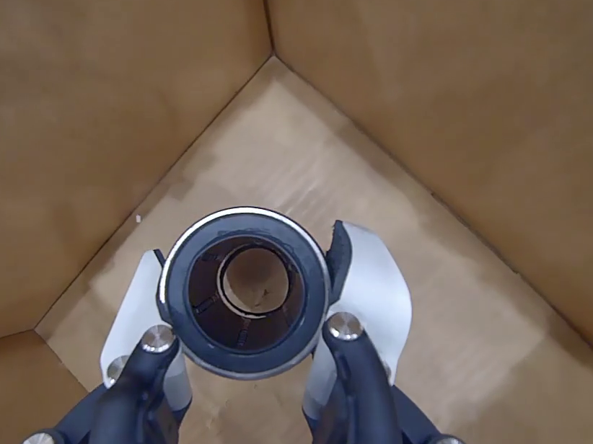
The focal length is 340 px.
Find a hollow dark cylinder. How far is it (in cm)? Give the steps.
Pixel: (183, 298)
Endpoints: (217, 374), (269, 210)
Size in the image = √((269 - 217)² + (374 - 210)²) = 172 px
True size ≈ 4.9 cm
Depth = focal length · true size / size in the image = 340 · 4.9 / 172 = 9.7 cm
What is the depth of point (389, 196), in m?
0.179
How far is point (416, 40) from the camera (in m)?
0.097
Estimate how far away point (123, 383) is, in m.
0.081
